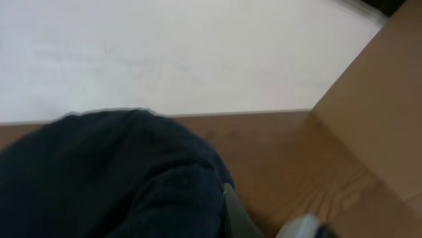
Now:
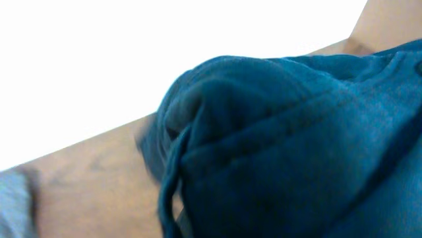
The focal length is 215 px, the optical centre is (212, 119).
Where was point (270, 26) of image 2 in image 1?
[249, 83]
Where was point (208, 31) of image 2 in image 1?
[184, 63]
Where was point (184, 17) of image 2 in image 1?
[162, 36]
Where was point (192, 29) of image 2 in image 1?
[166, 53]
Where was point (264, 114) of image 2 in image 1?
moved
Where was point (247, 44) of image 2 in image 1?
[221, 93]
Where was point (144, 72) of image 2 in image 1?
[85, 82]
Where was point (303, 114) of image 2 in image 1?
moved
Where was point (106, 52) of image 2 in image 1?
[35, 36]
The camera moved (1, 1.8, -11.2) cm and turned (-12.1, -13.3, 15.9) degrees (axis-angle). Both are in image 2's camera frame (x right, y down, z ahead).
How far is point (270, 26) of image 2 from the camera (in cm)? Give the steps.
In image 1: (249, 83)
Lens distortion: small
Without the rotation = (249, 83) rotated by (12.1, 13.3, -15.9) degrees = (287, 12)
Disparity in x = 287 - 270 = 17 px
Pixels from centre = 287 - 212 = 75 px
Depth = (focal length * move right - pixels from centre * move ahead) / disparity = (215 * 1 - 75 * (-11.2)) / 17 = (215 - (-840)) / 17 = 1055 / 17 = 62.1 cm
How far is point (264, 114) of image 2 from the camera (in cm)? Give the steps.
In image 1: it moved, so can't triangulate
Depth by eye: about 10.6 cm
